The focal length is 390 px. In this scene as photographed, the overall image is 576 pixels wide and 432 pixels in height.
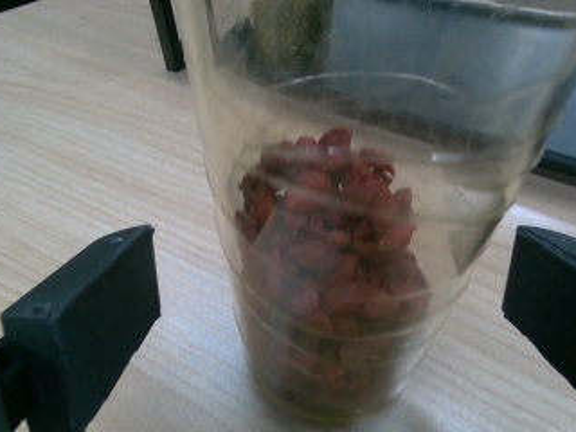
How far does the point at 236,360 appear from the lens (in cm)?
13.6

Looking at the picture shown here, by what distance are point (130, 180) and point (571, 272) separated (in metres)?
0.187

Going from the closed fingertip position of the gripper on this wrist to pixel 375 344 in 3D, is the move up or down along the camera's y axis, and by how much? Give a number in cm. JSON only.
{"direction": "down", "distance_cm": 2.1}

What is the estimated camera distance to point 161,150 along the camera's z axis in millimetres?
217

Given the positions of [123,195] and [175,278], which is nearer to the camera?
[175,278]

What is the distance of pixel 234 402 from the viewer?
12.6 cm

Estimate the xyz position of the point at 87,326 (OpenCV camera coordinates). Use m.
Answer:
(-0.034, 0.019, 0.066)

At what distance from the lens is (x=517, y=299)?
91mm

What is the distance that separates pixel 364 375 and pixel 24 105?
10.50 inches

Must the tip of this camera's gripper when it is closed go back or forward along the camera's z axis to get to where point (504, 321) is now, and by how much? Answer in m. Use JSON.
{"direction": "forward", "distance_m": 0.032}

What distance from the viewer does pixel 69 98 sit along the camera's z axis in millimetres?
258

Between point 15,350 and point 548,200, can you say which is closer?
point 15,350

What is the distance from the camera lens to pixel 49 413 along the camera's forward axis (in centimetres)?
6.2

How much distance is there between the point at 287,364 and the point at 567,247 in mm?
70

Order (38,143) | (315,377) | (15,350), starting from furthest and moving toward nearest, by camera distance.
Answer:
(38,143)
(315,377)
(15,350)

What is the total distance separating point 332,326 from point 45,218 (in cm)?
16.1

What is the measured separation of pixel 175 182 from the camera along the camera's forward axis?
7.84 inches

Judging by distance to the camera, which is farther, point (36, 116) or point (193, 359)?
point (36, 116)

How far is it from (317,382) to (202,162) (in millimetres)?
137

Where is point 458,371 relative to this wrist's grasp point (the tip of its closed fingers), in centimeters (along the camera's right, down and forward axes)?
(4.6, 4.7, 1.9)

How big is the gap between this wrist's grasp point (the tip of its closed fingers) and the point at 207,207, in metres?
0.090

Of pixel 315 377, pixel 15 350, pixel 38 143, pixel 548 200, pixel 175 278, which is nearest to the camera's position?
pixel 15 350

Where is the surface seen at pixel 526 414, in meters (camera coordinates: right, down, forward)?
(0.076, 0.063, 0.122)

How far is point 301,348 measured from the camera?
0.086 metres

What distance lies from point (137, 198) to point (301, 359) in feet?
0.432

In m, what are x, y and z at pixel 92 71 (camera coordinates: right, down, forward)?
(-0.141, -0.105, 0.285)

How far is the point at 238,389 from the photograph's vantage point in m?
0.129
